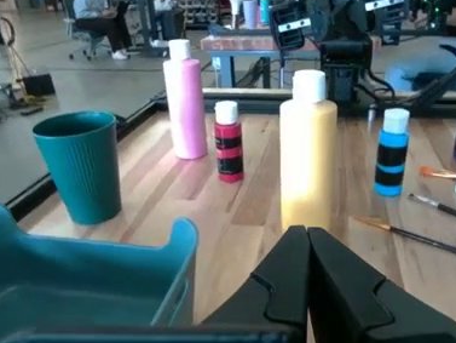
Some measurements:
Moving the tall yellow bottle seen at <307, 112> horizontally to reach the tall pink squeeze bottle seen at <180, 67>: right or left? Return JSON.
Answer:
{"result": "left"}
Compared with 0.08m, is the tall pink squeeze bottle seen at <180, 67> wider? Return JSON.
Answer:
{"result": false}
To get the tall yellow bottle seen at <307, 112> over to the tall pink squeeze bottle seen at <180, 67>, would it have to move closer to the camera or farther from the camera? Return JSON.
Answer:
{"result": "farther"}
